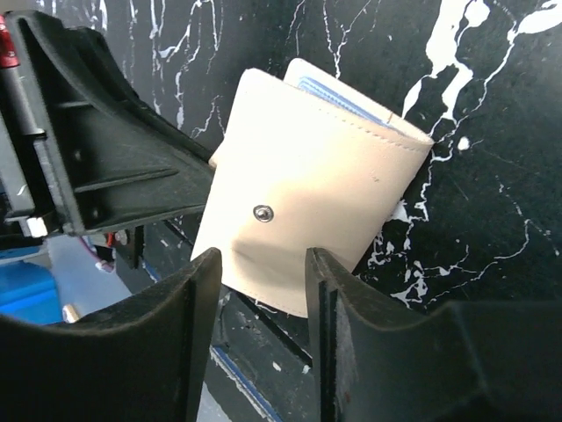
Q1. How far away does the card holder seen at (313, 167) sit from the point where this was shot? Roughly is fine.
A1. 5in

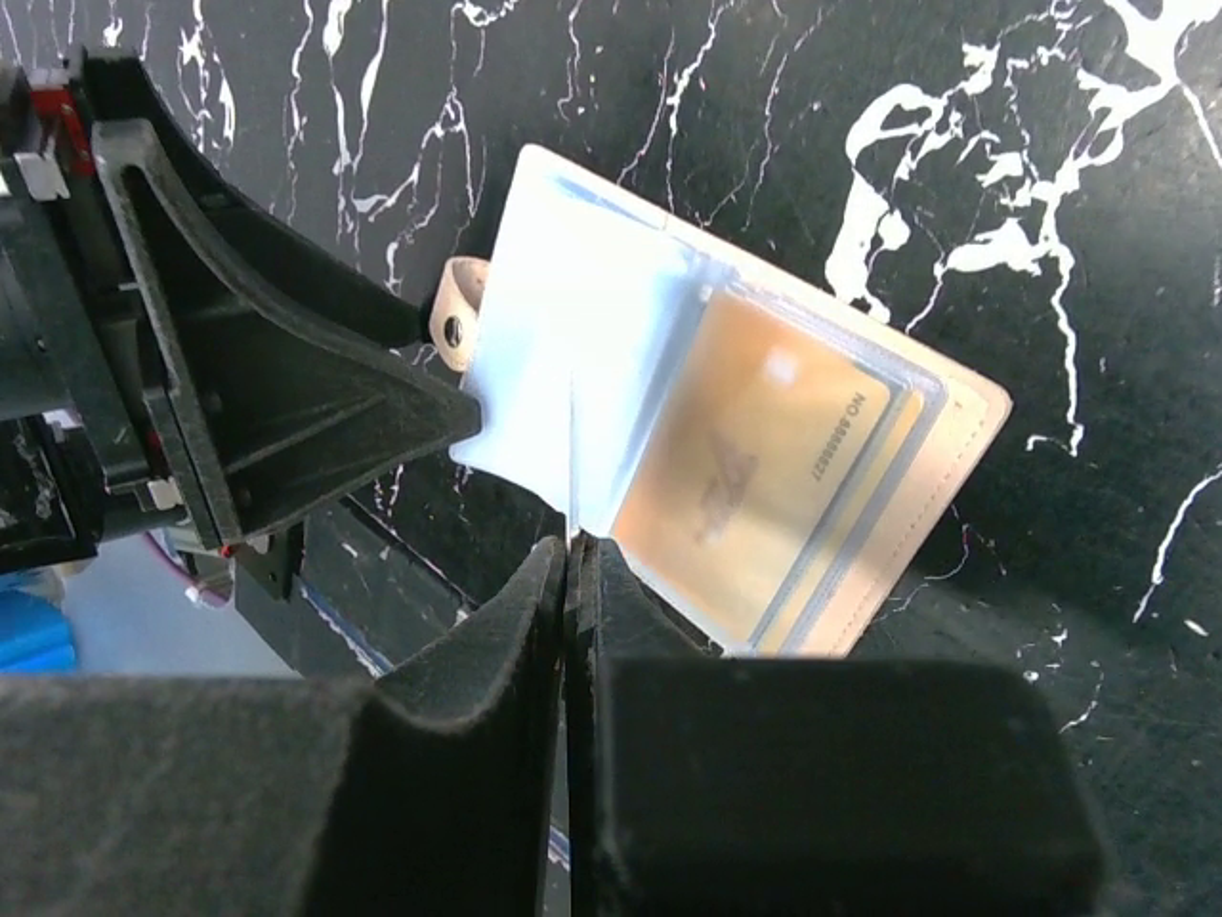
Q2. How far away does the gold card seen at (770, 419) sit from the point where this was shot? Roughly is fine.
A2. 8in

